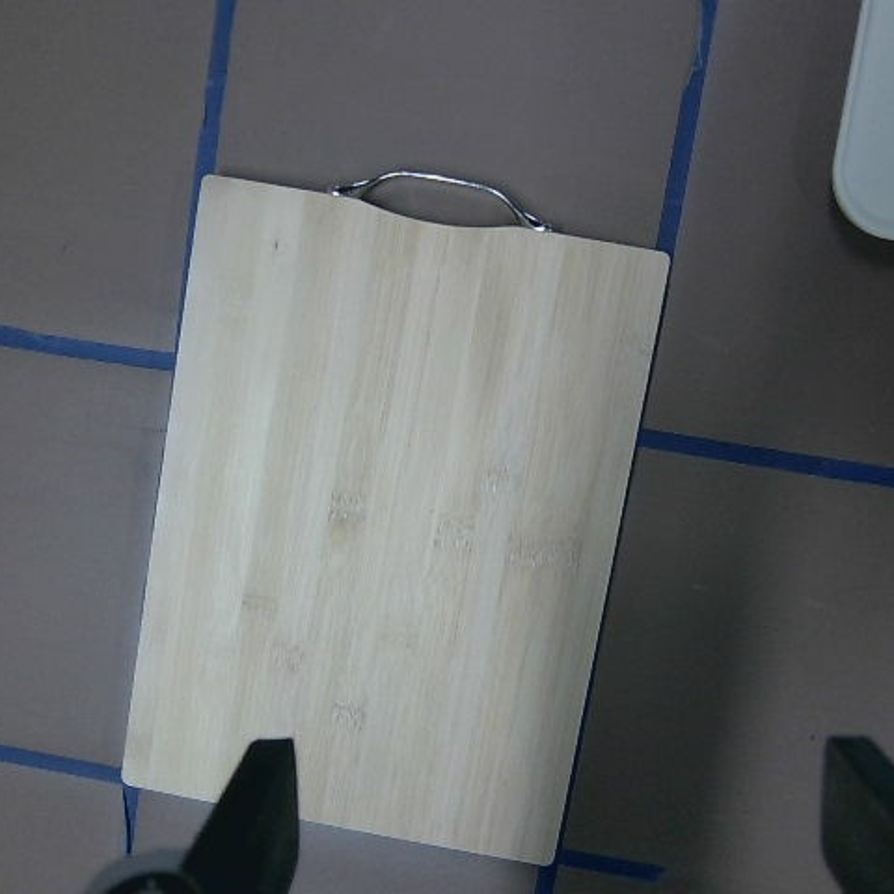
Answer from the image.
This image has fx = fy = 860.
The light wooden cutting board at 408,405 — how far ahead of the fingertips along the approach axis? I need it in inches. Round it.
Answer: That'd be 12 in.
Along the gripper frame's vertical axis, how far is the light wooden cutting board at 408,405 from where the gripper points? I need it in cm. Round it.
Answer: It's 5 cm up in the gripper's frame.
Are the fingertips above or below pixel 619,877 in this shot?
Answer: In the shot, the fingertips are above pixel 619,877.
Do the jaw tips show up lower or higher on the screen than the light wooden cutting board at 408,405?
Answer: In the image, the jaw tips appear lower than the light wooden cutting board at 408,405.
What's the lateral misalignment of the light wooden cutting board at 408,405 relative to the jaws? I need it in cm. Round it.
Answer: About 5 cm left.
